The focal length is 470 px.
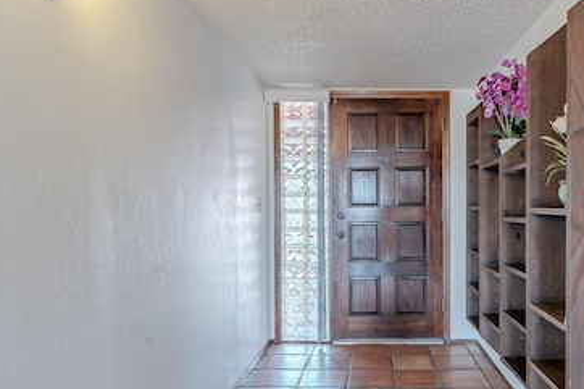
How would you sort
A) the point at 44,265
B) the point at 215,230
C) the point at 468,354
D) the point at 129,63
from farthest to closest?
1. the point at 468,354
2. the point at 215,230
3. the point at 129,63
4. the point at 44,265

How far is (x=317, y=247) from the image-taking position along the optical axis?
13.4ft

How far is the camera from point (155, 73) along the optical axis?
6.81 feet

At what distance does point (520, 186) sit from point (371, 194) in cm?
152

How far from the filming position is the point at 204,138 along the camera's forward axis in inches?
103

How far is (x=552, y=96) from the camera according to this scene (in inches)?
80.5

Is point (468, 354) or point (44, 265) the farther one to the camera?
point (468, 354)

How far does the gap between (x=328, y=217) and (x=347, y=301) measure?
74 centimetres

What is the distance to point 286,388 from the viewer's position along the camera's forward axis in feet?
10.0

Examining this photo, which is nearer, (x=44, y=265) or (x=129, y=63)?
(x=44, y=265)

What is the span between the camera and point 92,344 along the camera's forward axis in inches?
62.3

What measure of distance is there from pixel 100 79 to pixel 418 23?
1.60 meters

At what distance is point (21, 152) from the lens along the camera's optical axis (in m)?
1.32

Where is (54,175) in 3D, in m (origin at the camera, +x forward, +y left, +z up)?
(1.43, 0.63, 0.05)

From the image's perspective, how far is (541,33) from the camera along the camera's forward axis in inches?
89.5

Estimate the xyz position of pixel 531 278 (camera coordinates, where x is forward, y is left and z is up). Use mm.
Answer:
(2033, -1125, -394)

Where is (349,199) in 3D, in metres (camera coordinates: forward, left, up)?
(3.99, -0.51, -0.05)

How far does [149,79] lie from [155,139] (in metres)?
0.23

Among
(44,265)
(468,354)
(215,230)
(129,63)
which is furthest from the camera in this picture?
(468,354)

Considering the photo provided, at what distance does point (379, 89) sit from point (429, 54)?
0.97m

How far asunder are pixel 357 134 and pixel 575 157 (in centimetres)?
247

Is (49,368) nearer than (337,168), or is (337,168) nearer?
(49,368)

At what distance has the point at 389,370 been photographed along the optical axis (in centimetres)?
325
